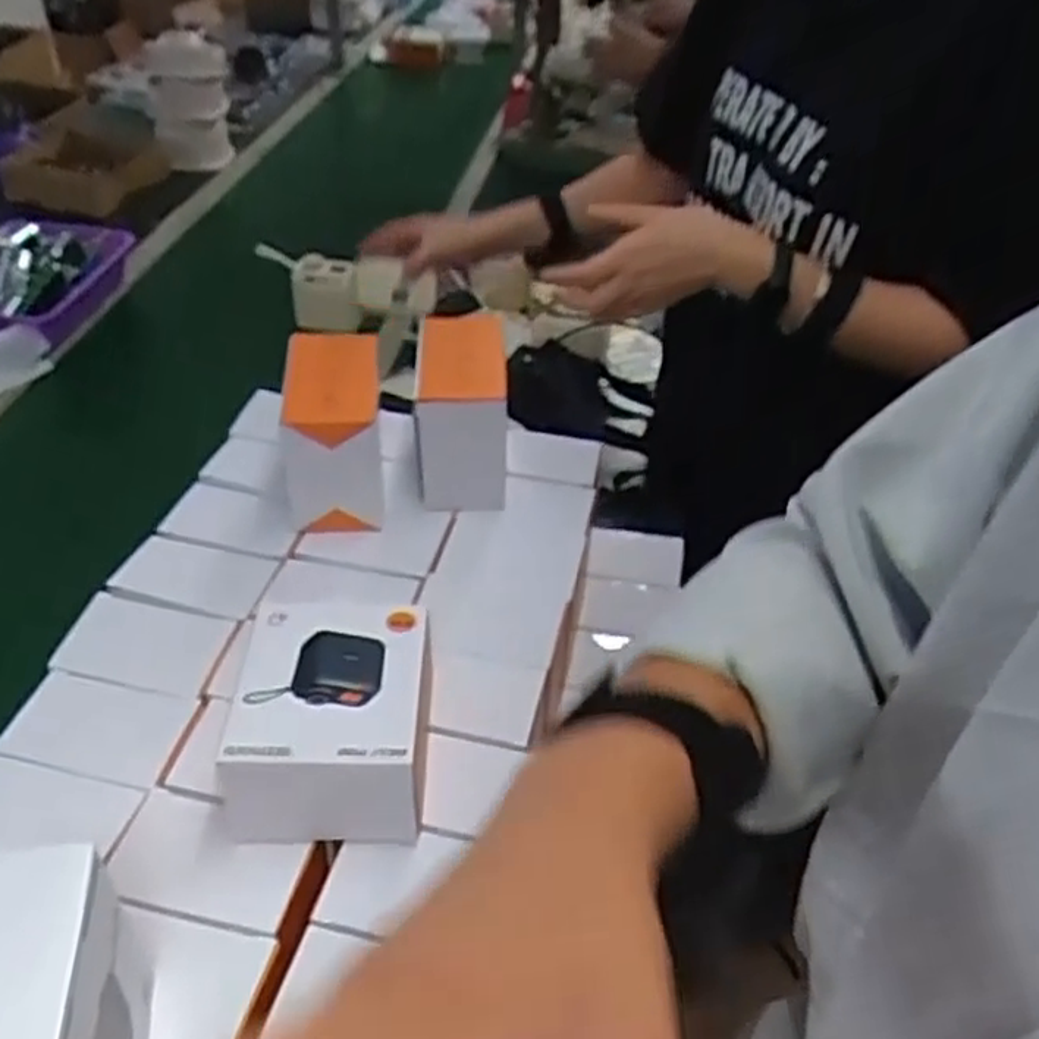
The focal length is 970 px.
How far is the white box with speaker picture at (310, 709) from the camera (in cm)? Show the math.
Edges: (323, 603), (323, 840)
True size ≈ 13.0 cm
Size in the image = 840 − 603 = 237 px
Distance from the camera = focal length × true size ÷ size in the image = 970 × 13.0 ÷ 237 = 53.2 cm
